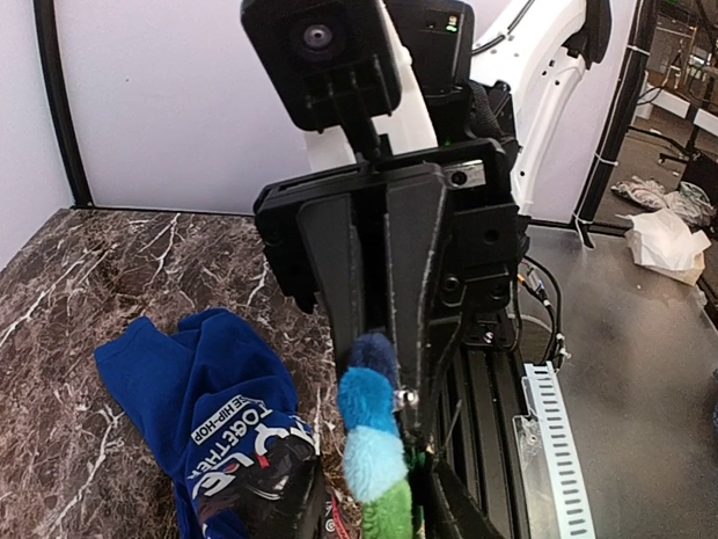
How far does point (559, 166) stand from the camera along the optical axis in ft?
2.028

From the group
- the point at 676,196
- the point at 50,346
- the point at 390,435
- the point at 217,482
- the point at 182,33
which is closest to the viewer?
the point at 390,435

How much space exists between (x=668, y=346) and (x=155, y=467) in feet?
2.226

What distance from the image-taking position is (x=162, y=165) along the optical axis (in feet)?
2.164

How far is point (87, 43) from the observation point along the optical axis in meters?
0.507

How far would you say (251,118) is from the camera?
1.963ft

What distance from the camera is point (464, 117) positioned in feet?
0.710

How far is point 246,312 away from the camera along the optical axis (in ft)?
1.575

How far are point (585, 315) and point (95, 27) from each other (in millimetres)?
917

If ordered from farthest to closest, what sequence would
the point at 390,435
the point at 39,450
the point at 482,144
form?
the point at 39,450 > the point at 482,144 > the point at 390,435

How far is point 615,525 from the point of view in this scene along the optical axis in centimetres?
27.9

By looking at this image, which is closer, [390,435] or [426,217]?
[390,435]

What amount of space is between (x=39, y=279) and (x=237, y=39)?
1.593 ft

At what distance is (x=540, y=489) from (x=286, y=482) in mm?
246

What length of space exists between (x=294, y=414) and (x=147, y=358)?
16.5 cm

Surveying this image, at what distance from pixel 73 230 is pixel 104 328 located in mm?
285

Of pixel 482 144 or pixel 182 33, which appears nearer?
pixel 482 144

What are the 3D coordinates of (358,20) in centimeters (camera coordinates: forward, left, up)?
(8.9, 0.0, 6.5)

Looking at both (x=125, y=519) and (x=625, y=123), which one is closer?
(x=125, y=519)

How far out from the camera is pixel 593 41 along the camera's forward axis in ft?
1.030

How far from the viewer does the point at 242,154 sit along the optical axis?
2.099ft

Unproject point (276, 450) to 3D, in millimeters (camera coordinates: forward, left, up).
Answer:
(285, 65, -141)

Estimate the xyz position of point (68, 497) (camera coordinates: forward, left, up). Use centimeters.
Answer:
(26.8, 28.0, -22.1)
